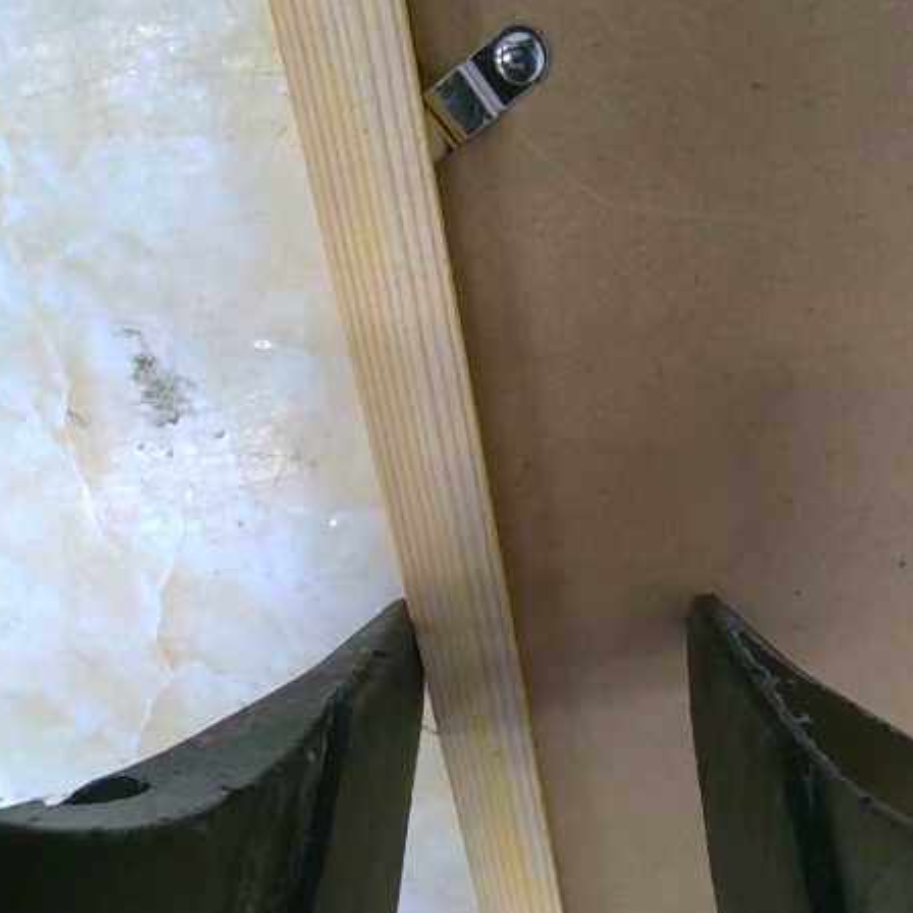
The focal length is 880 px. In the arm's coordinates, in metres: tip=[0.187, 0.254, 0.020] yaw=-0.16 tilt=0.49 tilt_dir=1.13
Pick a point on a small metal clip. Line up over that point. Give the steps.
Small metal clip: pixel (475, 90)
Going straight down, the gripper lands at: (558, 614)
Error right in the image: about -0.012 m
Error up in the image: about 0.080 m
Image right, in the arm's axes = (cos(yaw), sin(yaw)) = (cos(-0.16), sin(-0.16)) = (0.987, -0.159)
Image up, in the arm's axes = (-sin(yaw), cos(yaw)) = (0.159, 0.987)
Move = error right * image right + error up * image up = -0.012 * (0.987, -0.159) + 0.080 * (0.159, 0.987) = (0.001, 0.081) m
New position = tip + move = (0.187, 0.254) + (0.001, 0.081) = (0.188, 0.335) m
Length of the move = sqrt(0.001^2 + 0.081^2) = 0.081 m
Already lined up (within 0.02 m)? 0.081 >= 0.02, so no
